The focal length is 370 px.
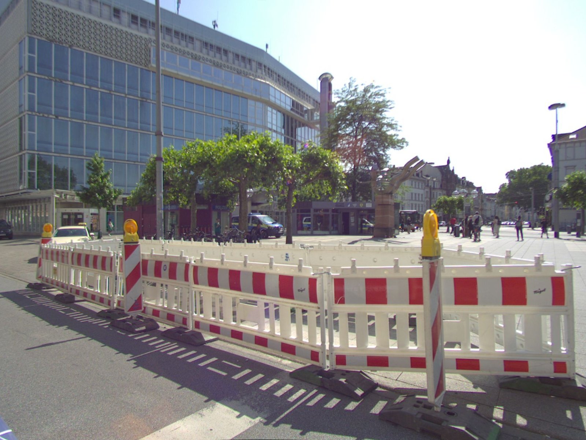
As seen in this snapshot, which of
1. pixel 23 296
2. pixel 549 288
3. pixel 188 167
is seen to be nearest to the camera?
pixel 549 288

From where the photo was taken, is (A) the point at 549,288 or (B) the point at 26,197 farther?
(B) the point at 26,197

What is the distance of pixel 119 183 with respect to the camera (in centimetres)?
4519

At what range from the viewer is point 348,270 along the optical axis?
6.29 m

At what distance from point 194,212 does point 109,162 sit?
97.9ft

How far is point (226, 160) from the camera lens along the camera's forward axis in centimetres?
1523

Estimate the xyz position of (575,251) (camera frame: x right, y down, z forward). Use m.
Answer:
(12.77, 1.40, 17.68)

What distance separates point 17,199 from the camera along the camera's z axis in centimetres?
3610

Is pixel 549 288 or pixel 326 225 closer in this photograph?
pixel 549 288

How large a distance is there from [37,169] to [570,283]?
154 ft

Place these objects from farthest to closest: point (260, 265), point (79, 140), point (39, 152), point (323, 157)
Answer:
point (79, 140) > point (39, 152) > point (323, 157) > point (260, 265)

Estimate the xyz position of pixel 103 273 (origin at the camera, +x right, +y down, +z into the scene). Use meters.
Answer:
(-3.44, 0.94, 6.37)

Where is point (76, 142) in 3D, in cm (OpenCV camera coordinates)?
(-2587, -898, 4188)

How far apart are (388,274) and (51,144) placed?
45618mm

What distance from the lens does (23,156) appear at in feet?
126

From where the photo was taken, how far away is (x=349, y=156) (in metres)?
52.2

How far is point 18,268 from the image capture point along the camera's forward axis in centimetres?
1334

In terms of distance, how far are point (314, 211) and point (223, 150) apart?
1936 cm

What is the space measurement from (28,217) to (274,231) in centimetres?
3132

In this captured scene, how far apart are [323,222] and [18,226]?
37059 millimetres

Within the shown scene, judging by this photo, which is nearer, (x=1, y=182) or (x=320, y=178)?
(x=320, y=178)

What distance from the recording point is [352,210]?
3644cm

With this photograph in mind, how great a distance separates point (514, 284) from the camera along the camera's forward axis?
3.49 meters
